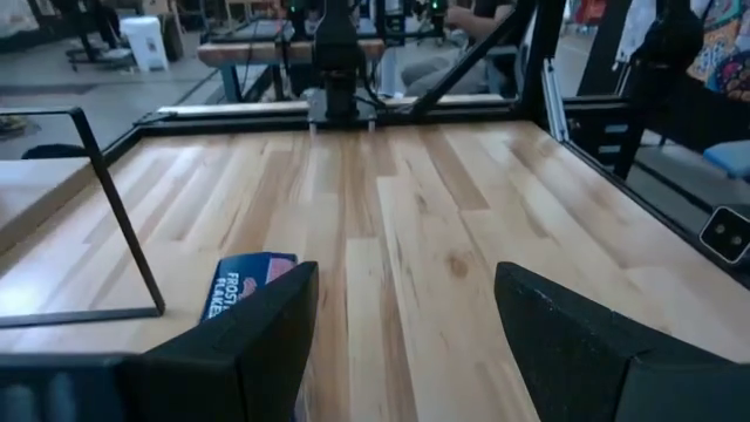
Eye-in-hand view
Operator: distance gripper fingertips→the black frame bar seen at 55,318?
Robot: 36.7 cm
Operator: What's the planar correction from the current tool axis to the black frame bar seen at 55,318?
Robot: left 28.9 cm and down 14.0 cm
